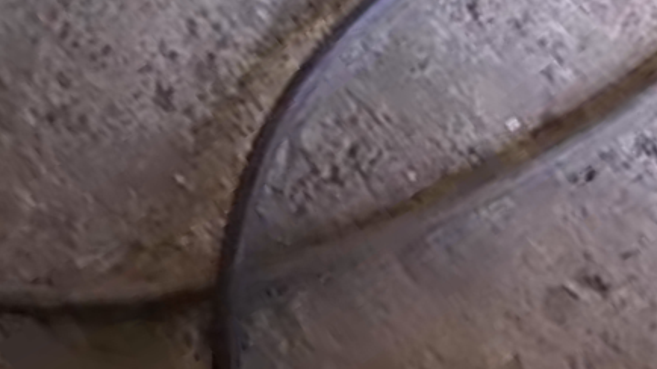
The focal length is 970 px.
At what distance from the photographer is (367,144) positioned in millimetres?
604

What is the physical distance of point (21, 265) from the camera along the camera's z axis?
56.4cm

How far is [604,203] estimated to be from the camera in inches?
23.43

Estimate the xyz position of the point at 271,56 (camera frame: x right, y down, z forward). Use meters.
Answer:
(-0.037, -0.083, 0.626)

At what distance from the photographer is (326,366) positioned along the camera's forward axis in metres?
0.56

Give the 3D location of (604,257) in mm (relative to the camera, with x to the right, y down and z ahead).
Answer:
(160, 42, 583)

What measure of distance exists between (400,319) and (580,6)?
0.798 feet

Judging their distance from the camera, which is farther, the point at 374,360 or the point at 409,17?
the point at 409,17

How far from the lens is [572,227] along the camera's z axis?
0.59 metres

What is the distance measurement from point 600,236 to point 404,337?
0.13 meters

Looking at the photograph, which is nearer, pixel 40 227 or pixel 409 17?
pixel 40 227

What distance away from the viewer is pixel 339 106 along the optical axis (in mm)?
613

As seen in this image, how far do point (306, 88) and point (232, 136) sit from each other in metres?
0.06

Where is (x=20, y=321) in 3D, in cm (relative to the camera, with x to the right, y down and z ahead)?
(-17.7, 7.9, 55.4)

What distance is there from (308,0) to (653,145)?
0.771 ft

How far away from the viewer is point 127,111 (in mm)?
605

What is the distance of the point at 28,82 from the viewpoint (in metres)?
0.61

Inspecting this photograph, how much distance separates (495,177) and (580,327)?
99mm

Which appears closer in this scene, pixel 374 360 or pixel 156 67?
pixel 374 360

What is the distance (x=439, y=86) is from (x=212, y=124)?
145mm

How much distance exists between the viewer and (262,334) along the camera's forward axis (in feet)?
1.84
